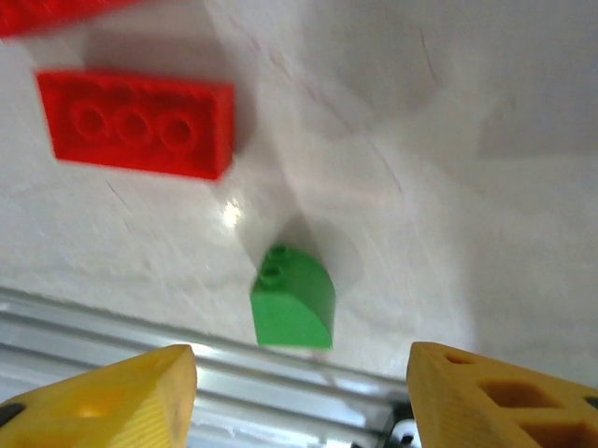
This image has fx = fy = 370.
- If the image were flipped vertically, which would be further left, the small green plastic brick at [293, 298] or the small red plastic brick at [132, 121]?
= the small red plastic brick
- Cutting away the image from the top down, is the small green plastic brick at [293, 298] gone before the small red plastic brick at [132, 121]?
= no
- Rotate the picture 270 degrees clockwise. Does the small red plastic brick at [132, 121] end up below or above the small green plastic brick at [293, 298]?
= below
